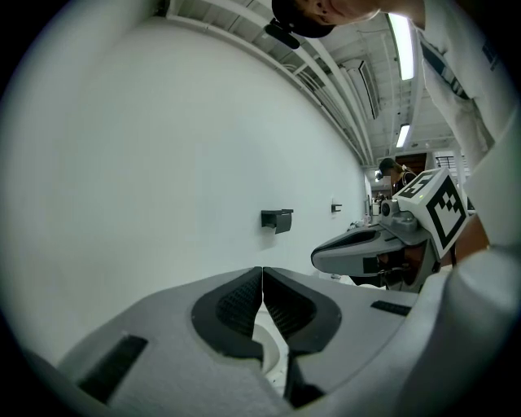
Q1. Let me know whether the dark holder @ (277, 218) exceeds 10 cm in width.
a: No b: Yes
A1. b: Yes

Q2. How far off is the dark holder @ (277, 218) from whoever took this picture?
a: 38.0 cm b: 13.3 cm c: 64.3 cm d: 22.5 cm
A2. c: 64.3 cm

